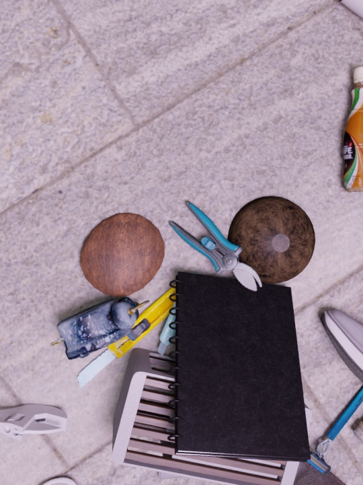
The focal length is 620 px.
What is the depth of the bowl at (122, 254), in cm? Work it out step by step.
Opposite edges: (79, 254), (164, 254)
Actual size parallel to the image plane ≈ 11.0 cm
Apparent size = 164 - 79 = 85 px
Depth = focal length × actual size / apparent size = 620 × 11.0 / 85 = 80.2 cm
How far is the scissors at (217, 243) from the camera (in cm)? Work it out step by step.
Opposite edges: (189, 210), (259, 277)
Actual size parallel to the image plane ≈ 12.8 cm
Apparent size = √((259 - 189)² + (277 - 210)²) = 97 px
Depth = focal length × actual size / apparent size = 620 × 12.8 / 97 = 81.8 cm
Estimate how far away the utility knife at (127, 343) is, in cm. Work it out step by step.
Opposite edges: (77, 381), (175, 292)
Actual size parallel to the image plane ≈ 17.8 cm
Apparent size = √((175 - 77)² + (381 - 292)²) = 132 px
Depth = focal length × actual size / apparent size = 620 × 17.8 / 132 = 83.6 cm
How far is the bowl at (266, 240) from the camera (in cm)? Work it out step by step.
Opposite edges: (227, 239), (315, 239)
Actual size parallel to the image plane ≈ 11.8 cm
Apparent size = 315 - 227 = 88 px
Depth = focal length × actual size / apparent size = 620 × 11.8 / 88 = 83.1 cm
